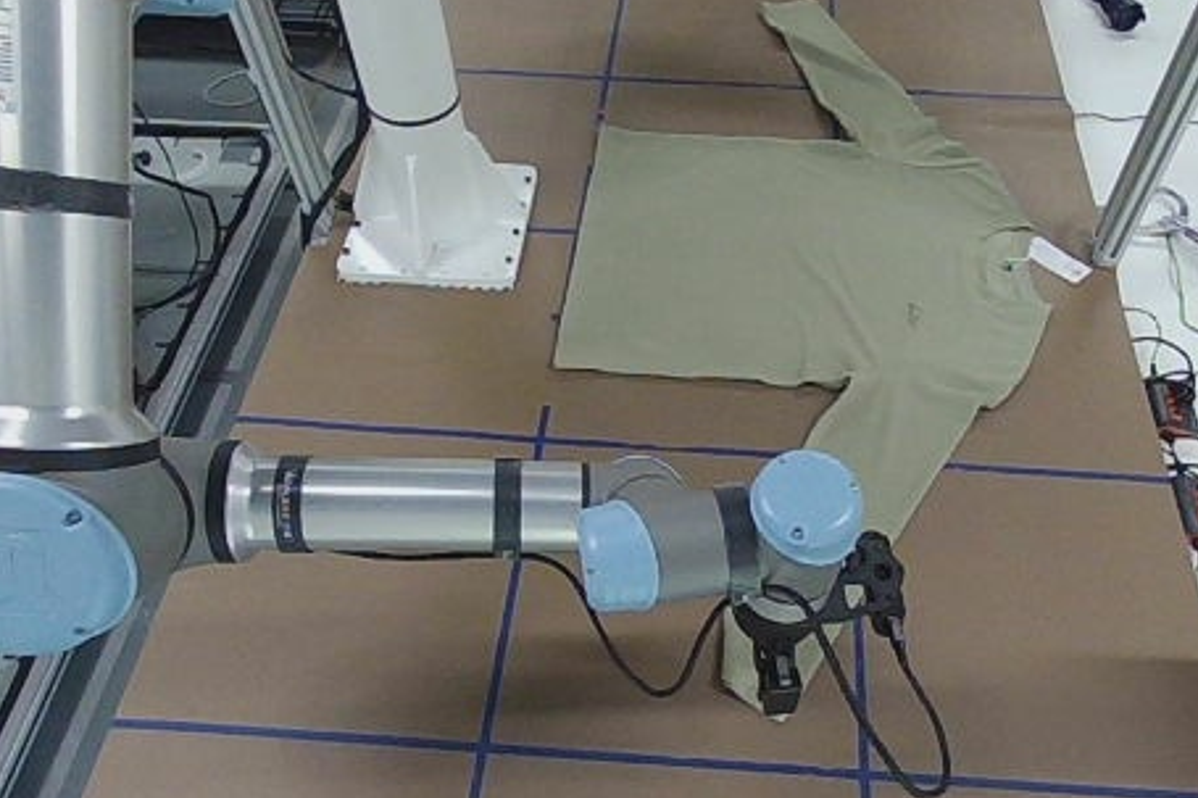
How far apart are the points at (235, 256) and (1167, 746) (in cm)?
235.3
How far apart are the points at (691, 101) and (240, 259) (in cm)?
141.6
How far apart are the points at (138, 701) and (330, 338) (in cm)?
54.1
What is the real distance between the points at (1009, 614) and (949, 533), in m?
0.122
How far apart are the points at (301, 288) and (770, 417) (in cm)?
70.1
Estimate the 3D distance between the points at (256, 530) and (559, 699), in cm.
42.4
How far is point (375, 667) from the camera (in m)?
1.070
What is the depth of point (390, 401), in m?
1.290
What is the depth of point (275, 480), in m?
0.733
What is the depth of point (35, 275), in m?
0.556
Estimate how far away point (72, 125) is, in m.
0.550
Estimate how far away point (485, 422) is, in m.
1.267
